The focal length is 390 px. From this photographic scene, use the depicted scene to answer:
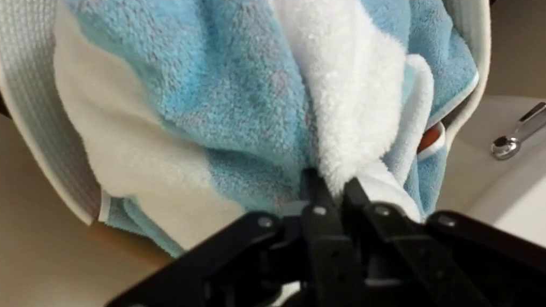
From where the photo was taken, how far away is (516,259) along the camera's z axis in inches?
4.07

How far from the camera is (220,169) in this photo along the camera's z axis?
6.81 inches

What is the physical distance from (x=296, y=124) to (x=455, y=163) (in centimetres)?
40.6

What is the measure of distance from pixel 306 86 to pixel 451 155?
0.420m

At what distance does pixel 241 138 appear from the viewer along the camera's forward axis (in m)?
0.160

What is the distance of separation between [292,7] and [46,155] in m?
0.262

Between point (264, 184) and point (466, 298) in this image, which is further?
point (264, 184)

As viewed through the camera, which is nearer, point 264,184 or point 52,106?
point 264,184

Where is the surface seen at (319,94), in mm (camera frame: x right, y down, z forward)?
(18, -23, 153)

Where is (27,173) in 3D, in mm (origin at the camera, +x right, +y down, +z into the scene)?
(-556, 44, 870)

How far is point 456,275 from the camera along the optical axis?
0.091 meters

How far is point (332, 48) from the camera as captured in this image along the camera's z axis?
0.506 feet

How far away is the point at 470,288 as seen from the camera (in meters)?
0.085

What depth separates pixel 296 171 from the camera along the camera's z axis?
0.163 m

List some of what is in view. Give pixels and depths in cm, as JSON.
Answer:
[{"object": "chrome lever", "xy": [520, 132], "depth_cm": 44.2}]

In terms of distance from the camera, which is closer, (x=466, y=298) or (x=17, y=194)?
(x=466, y=298)

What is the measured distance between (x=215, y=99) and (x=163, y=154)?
40 mm

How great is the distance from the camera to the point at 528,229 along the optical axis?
0.393m
